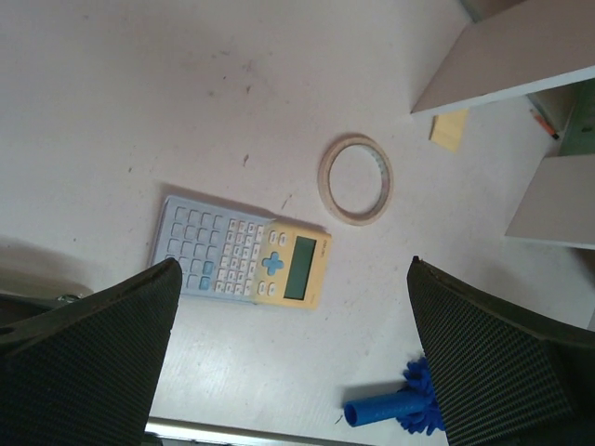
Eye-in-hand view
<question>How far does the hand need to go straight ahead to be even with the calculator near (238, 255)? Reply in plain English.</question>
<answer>Only counting the approach direction, the calculator near (238, 255) is forward of the fingertip plane by 9.8 centimetres.</answer>
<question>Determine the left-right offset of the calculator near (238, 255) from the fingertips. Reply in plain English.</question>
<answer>The horizontal offset in the image from the tool tip to the calculator near (238, 255) is 4.9 centimetres left.</answer>
